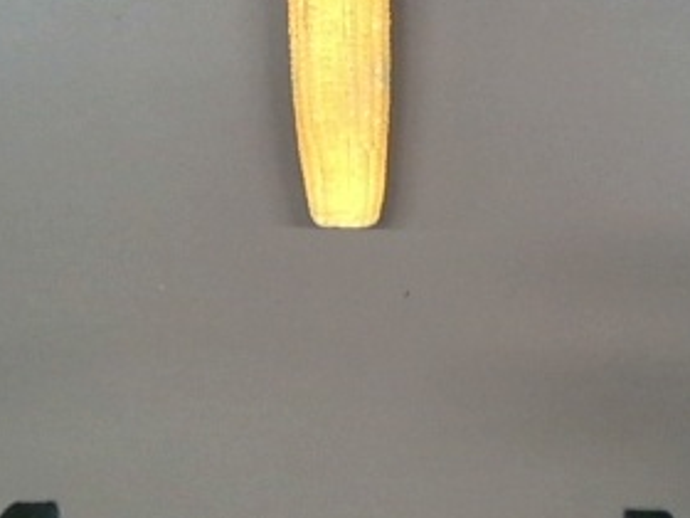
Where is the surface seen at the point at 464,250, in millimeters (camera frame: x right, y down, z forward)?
(67, -5, 526)

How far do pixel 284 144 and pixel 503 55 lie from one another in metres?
0.128

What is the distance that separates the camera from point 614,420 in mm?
544

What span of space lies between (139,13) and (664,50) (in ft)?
0.925

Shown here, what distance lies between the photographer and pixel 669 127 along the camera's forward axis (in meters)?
0.507

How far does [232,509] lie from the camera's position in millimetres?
564

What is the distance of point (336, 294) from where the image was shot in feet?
1.754

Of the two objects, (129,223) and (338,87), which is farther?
(129,223)

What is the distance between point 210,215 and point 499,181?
15.9 centimetres

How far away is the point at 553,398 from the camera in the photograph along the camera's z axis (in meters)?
0.543

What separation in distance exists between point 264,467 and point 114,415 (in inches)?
3.52

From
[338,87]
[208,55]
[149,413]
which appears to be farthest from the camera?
[149,413]

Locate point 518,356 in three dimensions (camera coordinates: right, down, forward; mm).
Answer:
(98, 54, 538)

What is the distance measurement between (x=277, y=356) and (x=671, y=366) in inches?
8.78

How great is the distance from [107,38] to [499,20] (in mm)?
209

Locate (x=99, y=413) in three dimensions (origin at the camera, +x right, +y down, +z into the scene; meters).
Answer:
(-0.137, 0.086, 0.555)

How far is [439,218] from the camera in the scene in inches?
20.58

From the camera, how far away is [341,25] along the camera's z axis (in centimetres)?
45.7

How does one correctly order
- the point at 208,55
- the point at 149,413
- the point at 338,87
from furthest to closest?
the point at 149,413 > the point at 208,55 > the point at 338,87

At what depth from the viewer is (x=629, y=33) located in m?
0.497

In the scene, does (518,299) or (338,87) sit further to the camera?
(518,299)

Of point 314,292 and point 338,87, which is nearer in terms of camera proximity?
point 338,87

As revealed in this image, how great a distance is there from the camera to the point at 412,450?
0.553 metres
